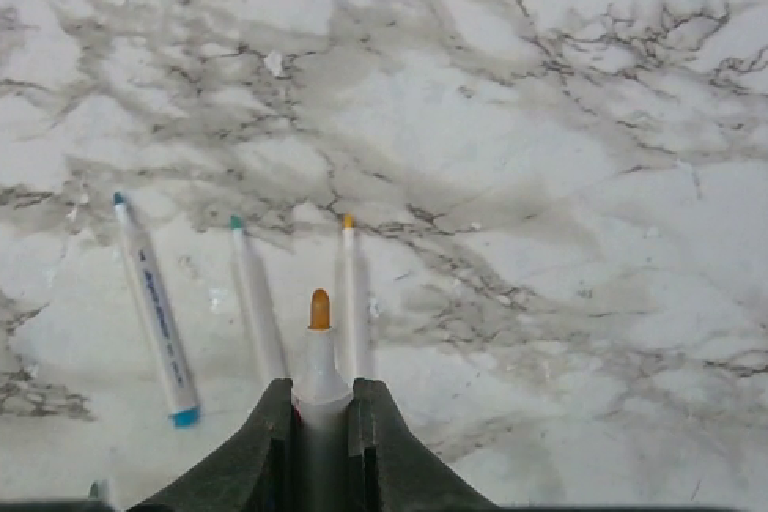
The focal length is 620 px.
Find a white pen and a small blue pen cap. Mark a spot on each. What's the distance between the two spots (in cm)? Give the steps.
White pen: pixel (139, 256), depth ~ 28.1 cm
Small blue pen cap: pixel (184, 418), depth ~ 28.3 cm
Difference across the image ~ 7.7 cm
Depth difference = 28.3 - 28.1 = 0.2 cm
Straight-line distance = sqrt(difference across the image**2 + depth difference**2) = sqrt(7.7**2 + 0.2**2) = 7.7 cm
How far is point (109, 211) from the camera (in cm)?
29.1
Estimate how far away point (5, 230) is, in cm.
29.2
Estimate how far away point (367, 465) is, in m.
0.094
